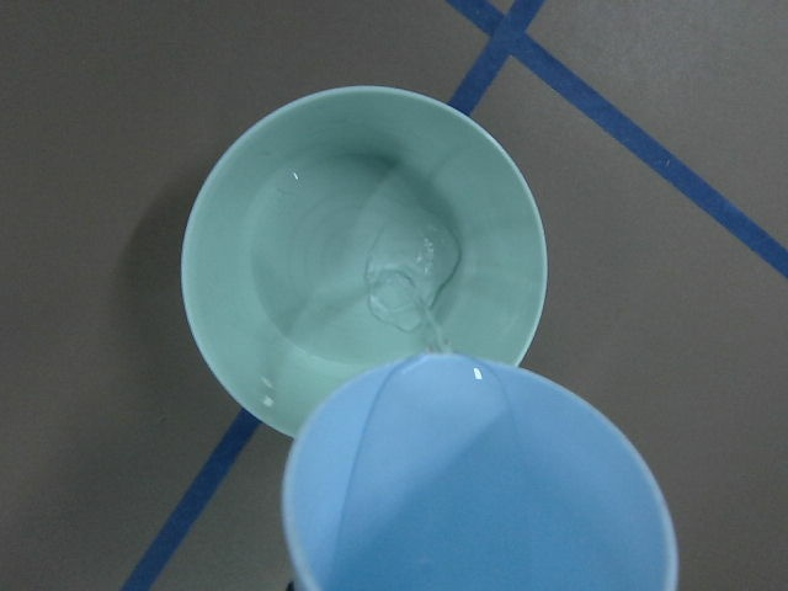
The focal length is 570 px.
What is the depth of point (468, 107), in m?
0.226
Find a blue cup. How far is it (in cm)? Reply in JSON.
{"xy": [452, 473], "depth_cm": 15.2}
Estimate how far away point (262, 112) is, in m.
0.215
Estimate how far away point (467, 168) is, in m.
0.203
